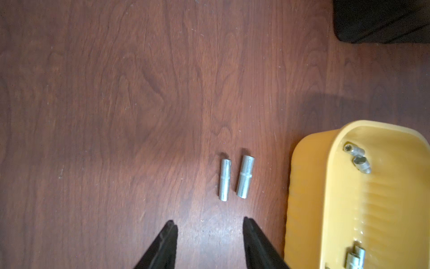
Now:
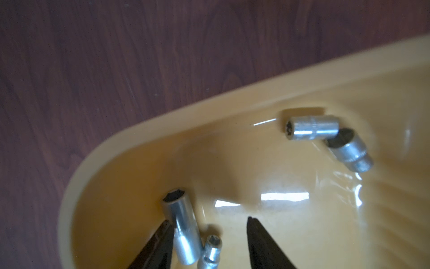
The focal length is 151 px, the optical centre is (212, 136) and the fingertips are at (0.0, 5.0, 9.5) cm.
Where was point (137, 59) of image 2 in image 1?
[278, 88]
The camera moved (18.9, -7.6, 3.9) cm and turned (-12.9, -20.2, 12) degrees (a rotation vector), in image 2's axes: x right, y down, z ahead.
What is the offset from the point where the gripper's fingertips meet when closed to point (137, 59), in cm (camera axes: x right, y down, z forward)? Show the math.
Same point in image 1: (278, 88)
Lens distortion: small
Corrected for the turn = (278, 88) rotated by (12.9, 20.2, -12) degrees = (351, 0)
Parallax in x = 351 - 137 = 214 px
Pixels from centre = 351 - 212 = 139 px
Depth = (focal length · move right - pixels from centre · move ahead) / parallax = (151 · 18.9 - 139 · 3.9) / 214 = (2853.9 - 542.1) / 214 = 2311.8 / 214 = 10.8 cm
Right of the camera ≈ -5.4 cm
Down from the camera ≈ -5.2 cm
Offset = (right, down, depth) - fingertips = (-5.4, -5.2, 10.8) - (0.0, 5.0, 9.5) = (-5.4, -10.2, 1.3) cm
Would the fingertips close on that exact spot? no
